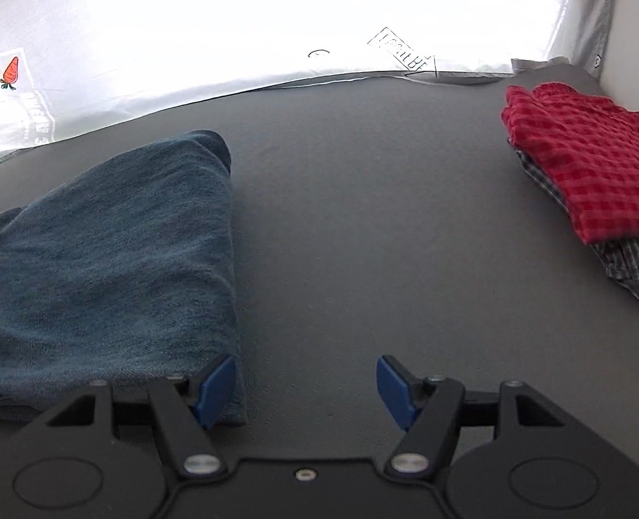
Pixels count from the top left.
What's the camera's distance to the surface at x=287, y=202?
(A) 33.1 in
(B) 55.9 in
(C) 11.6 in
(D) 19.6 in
C
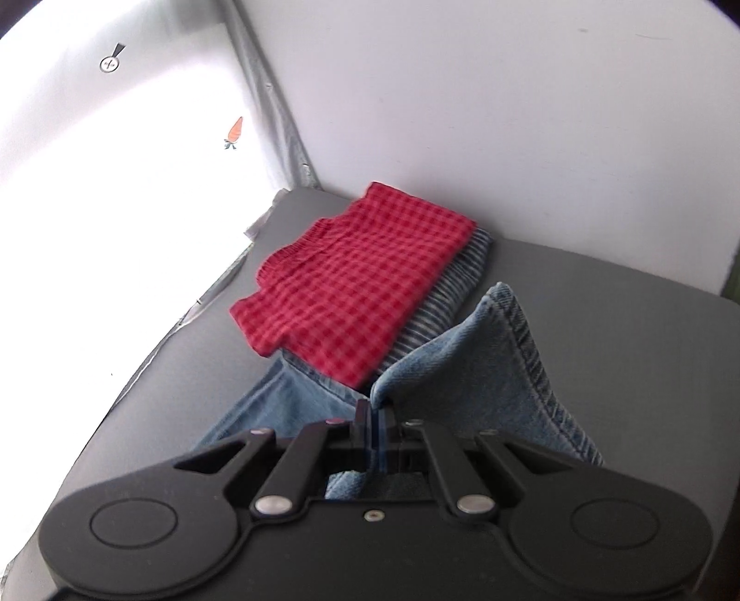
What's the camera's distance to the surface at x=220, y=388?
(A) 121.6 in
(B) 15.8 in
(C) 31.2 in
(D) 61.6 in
B
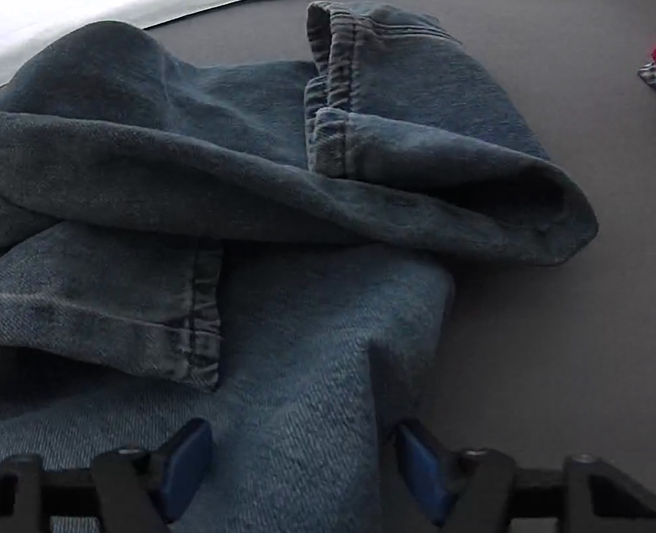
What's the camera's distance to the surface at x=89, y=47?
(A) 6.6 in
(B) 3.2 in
A
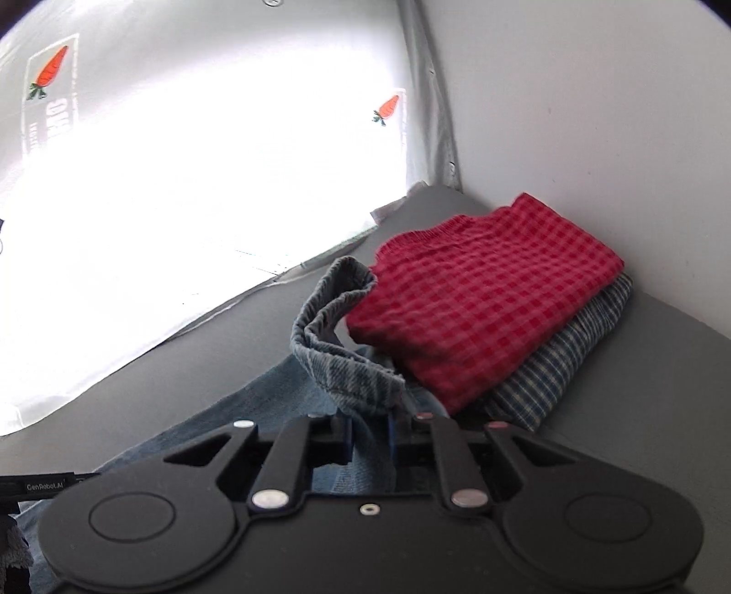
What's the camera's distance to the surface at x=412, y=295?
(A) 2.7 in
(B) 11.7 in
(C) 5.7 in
B
